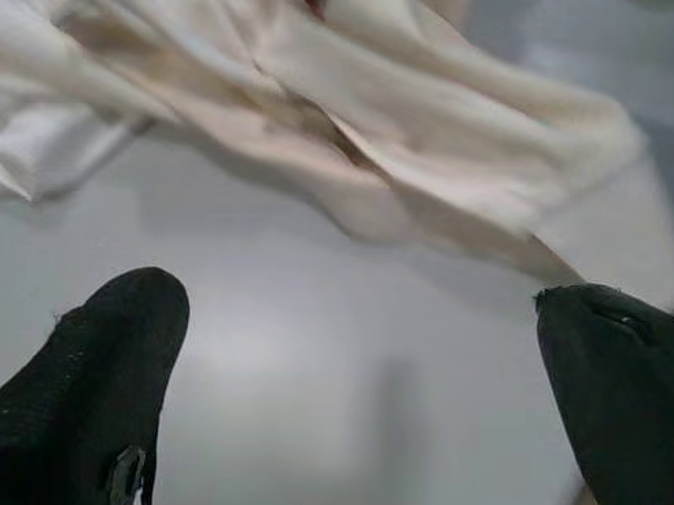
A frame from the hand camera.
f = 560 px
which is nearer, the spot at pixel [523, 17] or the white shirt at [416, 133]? the white shirt at [416, 133]
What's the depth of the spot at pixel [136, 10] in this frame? 0.213 meters
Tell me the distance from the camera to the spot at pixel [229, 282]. 0.246 meters
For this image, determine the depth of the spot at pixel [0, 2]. 0.265 meters
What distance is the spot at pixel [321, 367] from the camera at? 0.222 meters
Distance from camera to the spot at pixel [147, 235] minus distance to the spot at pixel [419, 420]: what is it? 0.064 meters
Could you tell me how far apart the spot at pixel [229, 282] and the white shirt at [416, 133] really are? 0.107 meters
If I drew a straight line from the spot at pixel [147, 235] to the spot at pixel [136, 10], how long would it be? 0.104 meters
